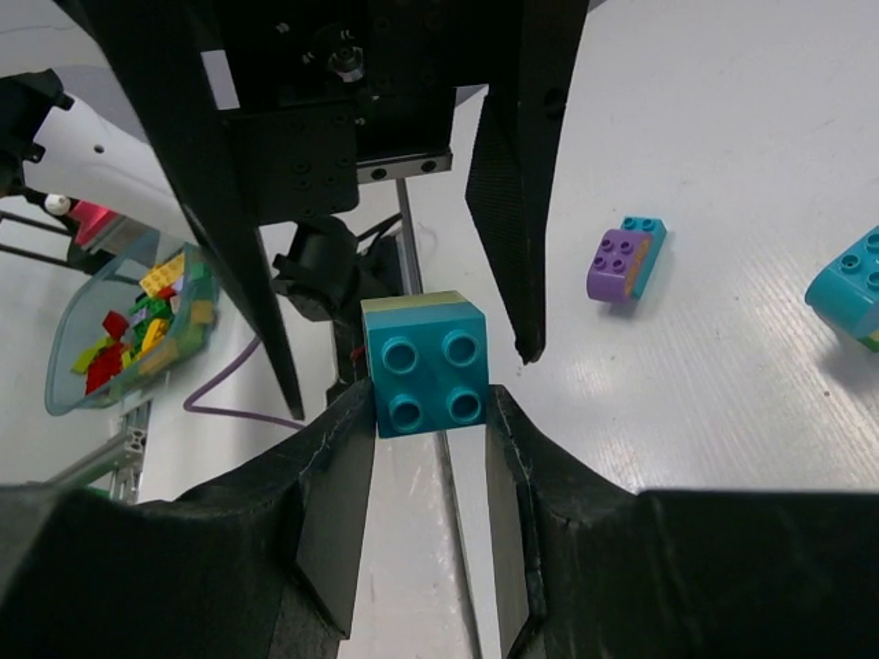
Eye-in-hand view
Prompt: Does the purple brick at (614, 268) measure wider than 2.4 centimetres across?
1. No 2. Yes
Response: 2.

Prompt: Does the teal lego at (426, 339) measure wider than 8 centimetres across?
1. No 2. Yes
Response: 1.

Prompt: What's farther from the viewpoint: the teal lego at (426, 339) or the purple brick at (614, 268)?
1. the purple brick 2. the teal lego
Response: 1.

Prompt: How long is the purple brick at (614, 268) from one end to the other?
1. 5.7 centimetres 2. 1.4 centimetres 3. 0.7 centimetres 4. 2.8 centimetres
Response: 1.

